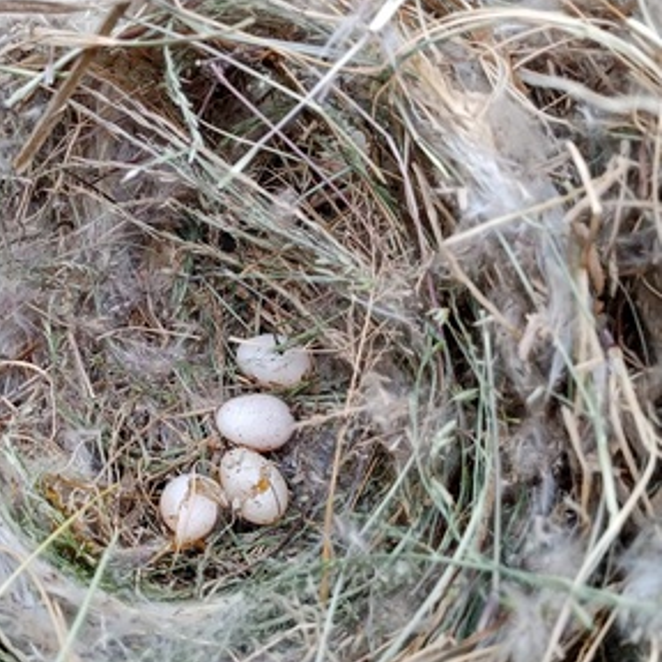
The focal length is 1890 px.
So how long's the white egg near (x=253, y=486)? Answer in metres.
Around 0.016 meters long.
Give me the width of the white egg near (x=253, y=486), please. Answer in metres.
I'd estimate 0.011 meters.
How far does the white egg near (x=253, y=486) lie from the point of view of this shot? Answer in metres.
It's 0.359 meters away.
